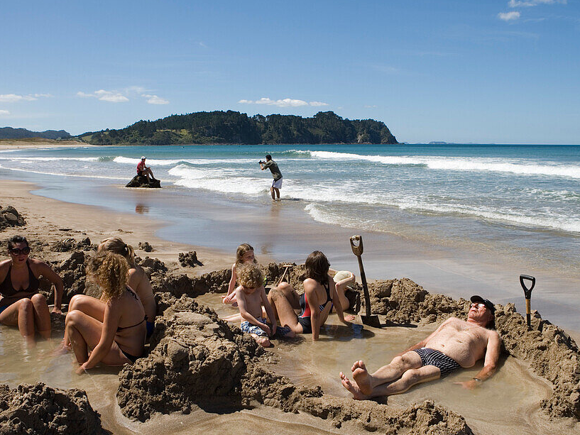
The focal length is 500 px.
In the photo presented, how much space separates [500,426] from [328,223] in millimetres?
8620

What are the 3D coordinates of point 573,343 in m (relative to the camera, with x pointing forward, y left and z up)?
(4.50, -2.56, -1.14)

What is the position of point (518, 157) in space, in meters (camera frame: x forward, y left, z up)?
(58.57, -27.17, 7.09)

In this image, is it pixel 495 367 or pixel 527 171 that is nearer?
pixel 495 367

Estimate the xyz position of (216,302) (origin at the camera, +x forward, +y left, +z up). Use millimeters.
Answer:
(6380, 927, -1079)

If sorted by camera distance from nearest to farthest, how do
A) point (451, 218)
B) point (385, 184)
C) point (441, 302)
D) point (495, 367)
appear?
point (495, 367), point (441, 302), point (451, 218), point (385, 184)

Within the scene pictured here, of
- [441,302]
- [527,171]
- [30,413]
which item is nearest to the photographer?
[30,413]

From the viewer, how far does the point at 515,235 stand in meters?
10.2

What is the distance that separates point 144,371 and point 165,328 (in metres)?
0.68

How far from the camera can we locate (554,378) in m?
4.06

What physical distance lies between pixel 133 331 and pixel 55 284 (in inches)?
66.5

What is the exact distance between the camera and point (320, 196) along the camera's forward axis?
60.0 ft

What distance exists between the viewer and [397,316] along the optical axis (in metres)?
5.74

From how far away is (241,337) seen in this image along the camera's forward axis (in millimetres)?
4484

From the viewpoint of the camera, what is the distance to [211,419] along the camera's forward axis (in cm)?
349

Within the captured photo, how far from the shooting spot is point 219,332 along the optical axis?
4.16 meters

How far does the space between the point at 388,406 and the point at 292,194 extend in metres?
16.0

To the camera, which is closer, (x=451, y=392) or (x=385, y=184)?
(x=451, y=392)

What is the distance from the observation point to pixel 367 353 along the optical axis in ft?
15.8

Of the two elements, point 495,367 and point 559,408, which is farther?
point 495,367

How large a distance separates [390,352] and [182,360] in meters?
2.09

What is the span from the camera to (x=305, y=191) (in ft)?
66.1

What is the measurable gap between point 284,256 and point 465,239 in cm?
374
